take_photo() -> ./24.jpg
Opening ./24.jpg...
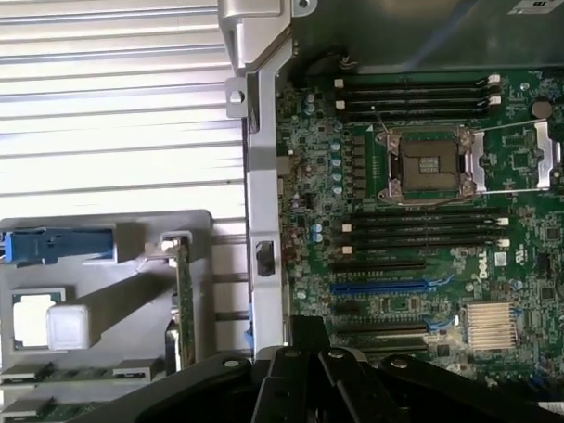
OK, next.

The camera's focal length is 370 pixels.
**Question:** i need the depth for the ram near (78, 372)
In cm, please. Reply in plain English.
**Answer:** Estimated at 35.8 cm.

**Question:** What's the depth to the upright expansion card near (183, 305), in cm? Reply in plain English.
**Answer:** Around 29.8 cm.

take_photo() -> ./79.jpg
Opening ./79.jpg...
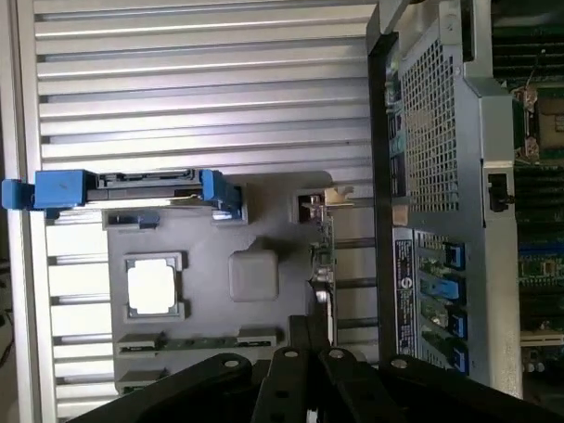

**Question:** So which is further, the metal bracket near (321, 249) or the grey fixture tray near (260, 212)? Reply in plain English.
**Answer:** The grey fixture tray is further away.

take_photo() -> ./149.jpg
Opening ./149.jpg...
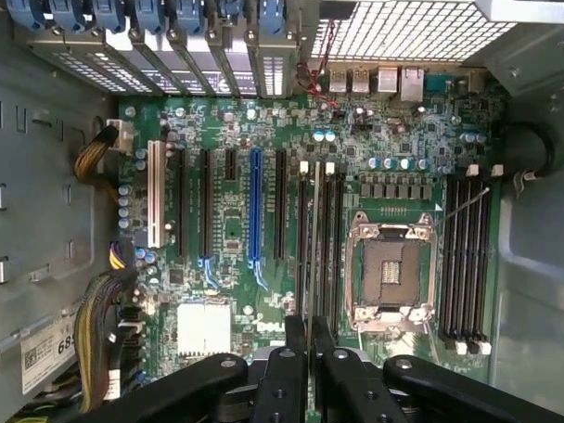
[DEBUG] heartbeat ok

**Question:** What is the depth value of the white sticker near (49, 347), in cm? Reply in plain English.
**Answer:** I'd say 22.8 cm.

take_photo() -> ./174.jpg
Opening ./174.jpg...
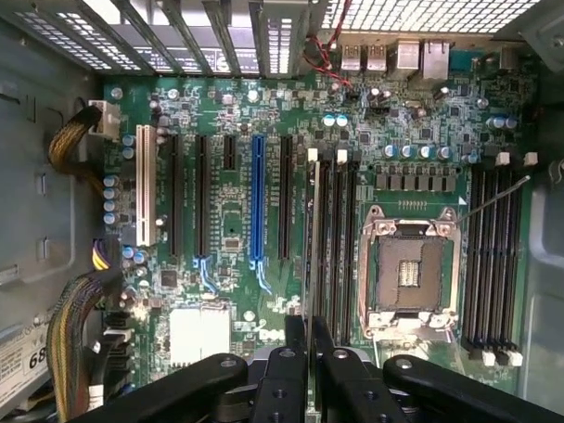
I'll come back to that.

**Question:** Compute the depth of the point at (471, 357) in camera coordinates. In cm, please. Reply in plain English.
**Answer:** Roughly 27.4 cm.

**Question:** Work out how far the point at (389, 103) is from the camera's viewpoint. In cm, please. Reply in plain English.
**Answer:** It's about 27.1 cm away.

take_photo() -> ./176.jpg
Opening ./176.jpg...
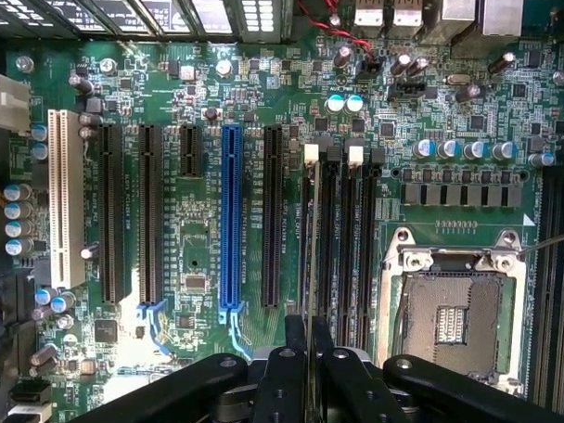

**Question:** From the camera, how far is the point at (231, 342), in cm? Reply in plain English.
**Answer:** It's 19.1 cm away.

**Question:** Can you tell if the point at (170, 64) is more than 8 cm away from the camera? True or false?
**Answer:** True.

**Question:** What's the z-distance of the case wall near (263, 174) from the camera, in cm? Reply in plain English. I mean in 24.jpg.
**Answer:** It's about 20.4 cm away.

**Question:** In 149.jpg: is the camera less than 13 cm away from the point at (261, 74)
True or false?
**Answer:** False.

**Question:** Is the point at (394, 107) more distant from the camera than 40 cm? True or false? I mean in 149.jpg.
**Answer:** False.

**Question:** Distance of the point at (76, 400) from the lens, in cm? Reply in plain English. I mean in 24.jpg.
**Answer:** Somewhere near 36.2 cm.

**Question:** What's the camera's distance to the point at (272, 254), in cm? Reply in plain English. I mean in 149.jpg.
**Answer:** It's about 30.9 cm away.

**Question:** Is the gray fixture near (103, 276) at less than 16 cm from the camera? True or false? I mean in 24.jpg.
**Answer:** False.

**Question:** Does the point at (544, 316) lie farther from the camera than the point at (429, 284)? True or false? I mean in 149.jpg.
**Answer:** False.

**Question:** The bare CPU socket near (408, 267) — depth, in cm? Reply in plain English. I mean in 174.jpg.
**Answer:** Roughly 27.6 cm.

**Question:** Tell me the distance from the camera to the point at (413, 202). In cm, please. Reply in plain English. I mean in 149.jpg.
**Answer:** About 30.7 cm from the camera.

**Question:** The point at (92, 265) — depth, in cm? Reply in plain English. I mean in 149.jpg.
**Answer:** The camera is 27.7 cm from the point at (92, 265).

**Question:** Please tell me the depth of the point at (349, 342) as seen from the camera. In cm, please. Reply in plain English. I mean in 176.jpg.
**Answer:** Close to 18.9 cm.

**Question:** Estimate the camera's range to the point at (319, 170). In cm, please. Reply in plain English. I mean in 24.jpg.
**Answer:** Somewhere near 35.6 cm.

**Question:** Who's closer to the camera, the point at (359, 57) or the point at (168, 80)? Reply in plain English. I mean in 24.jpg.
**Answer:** That would be the point at (359, 57).

